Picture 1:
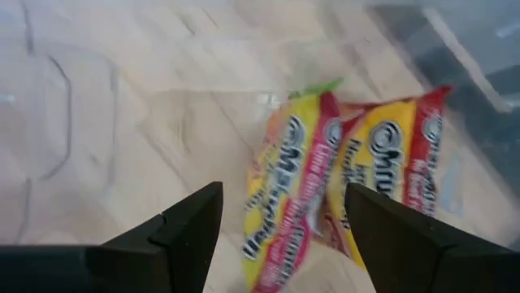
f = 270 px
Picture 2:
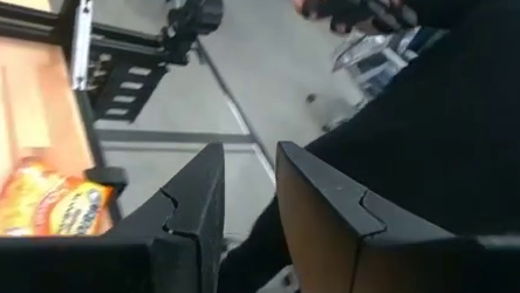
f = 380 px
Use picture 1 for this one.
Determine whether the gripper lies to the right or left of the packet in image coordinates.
Left
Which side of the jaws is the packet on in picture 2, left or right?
Left
